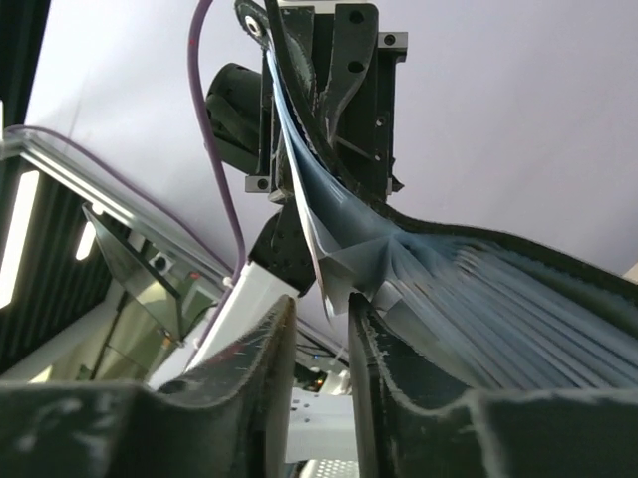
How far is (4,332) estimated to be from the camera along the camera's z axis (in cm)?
341.4

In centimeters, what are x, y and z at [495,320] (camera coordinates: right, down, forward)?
(4.2, 1.9, 10.0)

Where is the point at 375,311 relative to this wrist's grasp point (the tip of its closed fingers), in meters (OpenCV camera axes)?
(0.015, -0.001, -0.026)

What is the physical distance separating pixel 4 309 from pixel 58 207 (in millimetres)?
880

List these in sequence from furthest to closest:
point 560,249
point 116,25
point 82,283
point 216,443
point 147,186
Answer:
point 82,283
point 147,186
point 116,25
point 560,249
point 216,443

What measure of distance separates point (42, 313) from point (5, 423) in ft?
14.70

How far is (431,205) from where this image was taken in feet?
2.13

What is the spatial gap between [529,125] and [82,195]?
750mm

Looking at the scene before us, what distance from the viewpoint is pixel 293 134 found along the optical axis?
11.0cm

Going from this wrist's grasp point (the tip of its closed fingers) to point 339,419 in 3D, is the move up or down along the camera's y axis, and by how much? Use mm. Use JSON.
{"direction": "down", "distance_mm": 159}

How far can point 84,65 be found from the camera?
721mm

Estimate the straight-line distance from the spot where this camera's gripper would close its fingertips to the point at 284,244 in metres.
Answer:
0.19

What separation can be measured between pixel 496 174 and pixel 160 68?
21.11 inches

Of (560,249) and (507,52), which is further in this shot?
(560,249)

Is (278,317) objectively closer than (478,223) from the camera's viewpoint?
Yes

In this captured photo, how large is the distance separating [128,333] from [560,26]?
4.86m

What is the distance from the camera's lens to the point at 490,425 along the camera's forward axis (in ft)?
0.13

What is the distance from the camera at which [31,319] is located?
12.077 feet

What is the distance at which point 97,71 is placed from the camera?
0.72m

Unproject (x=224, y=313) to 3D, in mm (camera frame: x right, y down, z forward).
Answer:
(-86, 68, 397)

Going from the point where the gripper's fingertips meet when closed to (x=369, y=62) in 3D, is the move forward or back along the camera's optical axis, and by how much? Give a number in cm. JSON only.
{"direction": "forward", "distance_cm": 5.3}

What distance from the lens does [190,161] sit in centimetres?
73.3

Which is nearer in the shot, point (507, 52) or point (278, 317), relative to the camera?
point (278, 317)

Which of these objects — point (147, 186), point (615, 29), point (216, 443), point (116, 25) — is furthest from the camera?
point (147, 186)

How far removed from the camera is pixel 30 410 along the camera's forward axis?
0.109 feet

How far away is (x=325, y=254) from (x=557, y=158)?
56.6cm

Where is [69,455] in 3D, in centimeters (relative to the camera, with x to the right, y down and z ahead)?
(-1.9, 1.7, 3.4)
